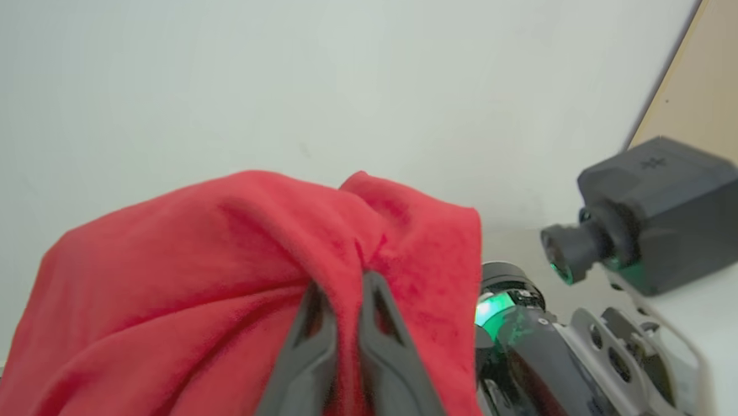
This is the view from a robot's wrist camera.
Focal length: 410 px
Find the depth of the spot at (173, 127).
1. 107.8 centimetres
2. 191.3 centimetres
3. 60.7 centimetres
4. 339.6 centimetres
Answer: 3.
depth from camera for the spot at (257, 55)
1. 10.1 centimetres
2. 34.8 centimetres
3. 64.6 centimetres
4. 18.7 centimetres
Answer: 3.
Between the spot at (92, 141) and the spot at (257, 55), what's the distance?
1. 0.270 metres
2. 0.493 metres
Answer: 1.
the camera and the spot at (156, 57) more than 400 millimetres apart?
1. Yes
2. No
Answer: 1.
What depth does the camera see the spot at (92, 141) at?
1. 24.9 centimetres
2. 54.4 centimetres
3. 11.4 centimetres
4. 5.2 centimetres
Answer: 2.
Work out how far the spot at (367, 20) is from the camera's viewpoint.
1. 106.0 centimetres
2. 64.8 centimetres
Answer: 2.
